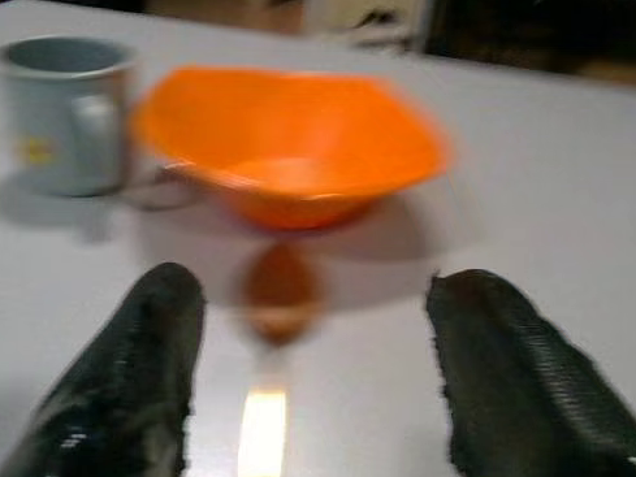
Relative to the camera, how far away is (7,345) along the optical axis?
21.9 cm

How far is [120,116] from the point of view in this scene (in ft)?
1.014

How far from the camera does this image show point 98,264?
0.271m

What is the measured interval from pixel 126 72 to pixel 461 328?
278mm

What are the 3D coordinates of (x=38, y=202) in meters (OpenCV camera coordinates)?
(-0.171, -0.022, 0.311)

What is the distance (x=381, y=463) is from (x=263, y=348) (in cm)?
7.1

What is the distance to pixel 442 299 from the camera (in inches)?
3.83

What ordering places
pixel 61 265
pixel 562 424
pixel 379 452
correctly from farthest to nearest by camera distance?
1. pixel 61 265
2. pixel 379 452
3. pixel 562 424

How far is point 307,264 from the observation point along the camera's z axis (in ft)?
0.952

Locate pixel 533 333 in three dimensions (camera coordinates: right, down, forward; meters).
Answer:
(0.029, 0.013, 0.074)

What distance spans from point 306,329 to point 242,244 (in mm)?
73

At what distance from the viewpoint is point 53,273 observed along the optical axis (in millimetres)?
261

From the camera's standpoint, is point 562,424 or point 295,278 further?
point 295,278

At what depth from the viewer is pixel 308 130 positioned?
14.72 inches

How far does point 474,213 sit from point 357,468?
0.215 metres

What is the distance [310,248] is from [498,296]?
0.734 ft

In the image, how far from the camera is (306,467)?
0.618 ft

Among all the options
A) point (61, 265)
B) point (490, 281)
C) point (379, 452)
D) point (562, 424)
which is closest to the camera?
point (562, 424)

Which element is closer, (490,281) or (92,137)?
(490,281)

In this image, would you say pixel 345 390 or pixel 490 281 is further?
pixel 345 390

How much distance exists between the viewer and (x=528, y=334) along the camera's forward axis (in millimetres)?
74

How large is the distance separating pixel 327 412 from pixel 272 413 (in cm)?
2.2

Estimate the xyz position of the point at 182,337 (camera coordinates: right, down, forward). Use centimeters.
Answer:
(-2.2, 1.6, 8.4)
